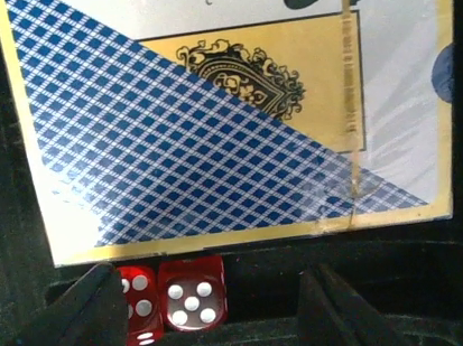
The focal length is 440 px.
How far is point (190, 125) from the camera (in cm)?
9.1
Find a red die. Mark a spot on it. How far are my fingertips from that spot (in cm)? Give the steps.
Where the fingertips would meet: at (211, 285), depth ~ 9.5 cm
Red die: at (192, 288), depth ~ 10.6 cm
Ahead = object depth - fingertip depth = 10.6 - 9.5 = 1.1 cm
Right of the fingertips ~ -0.5 cm
Down from the fingertips ~ 0.4 cm
Distance = sqrt(ahead**2 + right**2 + down**2) = sqrt(1.1**2 + (-0.5)**2 + 0.4**2) = 1.3 cm
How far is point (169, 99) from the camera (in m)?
0.090
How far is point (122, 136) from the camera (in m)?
0.091
